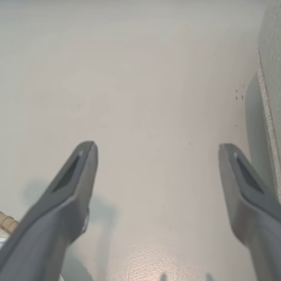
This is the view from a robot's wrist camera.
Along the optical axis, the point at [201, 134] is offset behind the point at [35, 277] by 36.0 centimeters.
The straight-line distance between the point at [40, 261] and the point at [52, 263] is 0.4 centimeters.
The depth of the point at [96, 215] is 38.3 centimeters.
